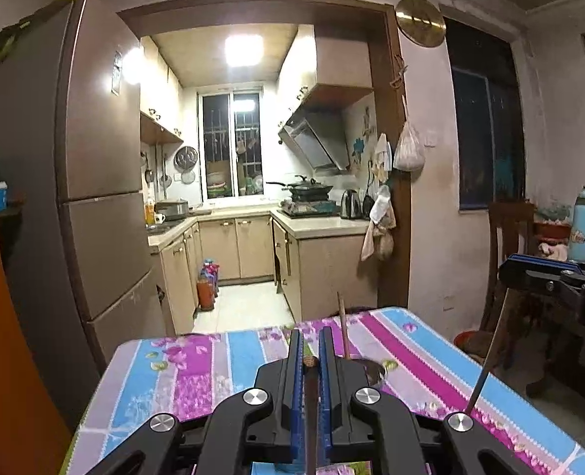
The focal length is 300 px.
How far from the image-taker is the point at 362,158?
6.771ft

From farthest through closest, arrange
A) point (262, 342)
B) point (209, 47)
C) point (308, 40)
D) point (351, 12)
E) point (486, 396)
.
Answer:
1. point (209, 47)
2. point (308, 40)
3. point (351, 12)
4. point (262, 342)
5. point (486, 396)

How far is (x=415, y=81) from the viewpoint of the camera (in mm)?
1420

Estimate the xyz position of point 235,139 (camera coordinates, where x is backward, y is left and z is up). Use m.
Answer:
(-3.551, 0.700, 1.202)

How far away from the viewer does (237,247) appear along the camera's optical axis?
3.197 metres

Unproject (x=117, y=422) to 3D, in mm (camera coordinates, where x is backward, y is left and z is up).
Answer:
(-390, 311, -312)

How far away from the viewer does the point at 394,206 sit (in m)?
1.615

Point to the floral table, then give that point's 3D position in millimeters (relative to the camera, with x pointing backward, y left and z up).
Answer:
[191, 379], at (-529, 203, -277)

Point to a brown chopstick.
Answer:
[311,438]

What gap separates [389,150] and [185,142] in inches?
101.35

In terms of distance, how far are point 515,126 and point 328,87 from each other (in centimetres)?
143.6

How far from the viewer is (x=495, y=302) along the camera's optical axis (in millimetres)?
1679

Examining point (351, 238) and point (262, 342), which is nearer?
point (262, 342)

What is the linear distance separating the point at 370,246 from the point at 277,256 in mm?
1326

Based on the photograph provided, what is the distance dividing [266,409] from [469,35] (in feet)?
7.963

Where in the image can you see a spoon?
(374,372)

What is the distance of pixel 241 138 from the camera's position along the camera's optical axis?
356.6 cm

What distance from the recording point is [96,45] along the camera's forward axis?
684 millimetres

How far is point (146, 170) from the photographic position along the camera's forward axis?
289.5 centimetres
